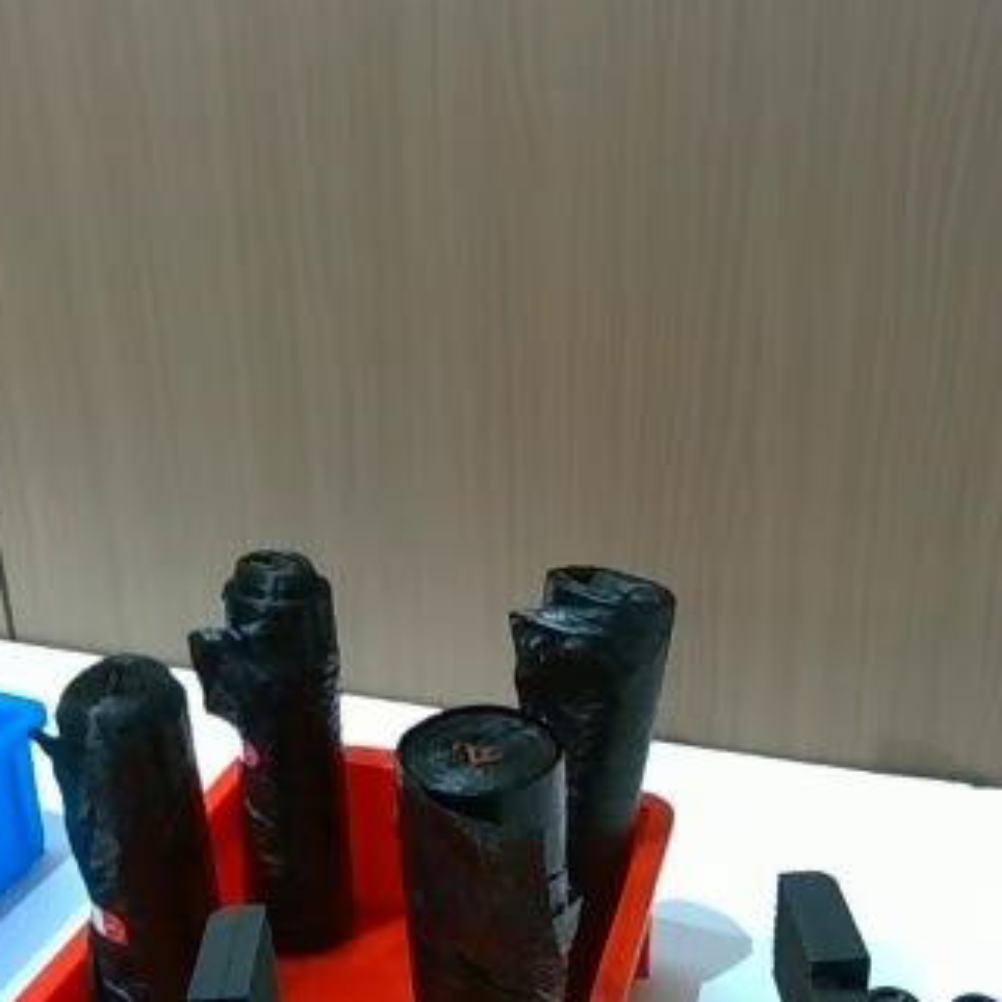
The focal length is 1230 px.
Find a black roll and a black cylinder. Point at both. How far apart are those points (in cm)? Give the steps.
Black roll: pixel (270, 663), depth ≈ 44.1 cm
Black cylinder: pixel (491, 913), depth ≈ 31.9 cm
Difference across the image ≈ 9.6 cm
Depth difference = 44.1 - 31.9 = 12.2 cm
Straight-line distance = √(difference across the image² + depth difference²) = √(9.6² + 12.2²) = 15.5 cm
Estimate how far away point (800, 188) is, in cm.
53.2
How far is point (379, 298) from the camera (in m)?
0.610
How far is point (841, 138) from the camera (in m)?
0.520
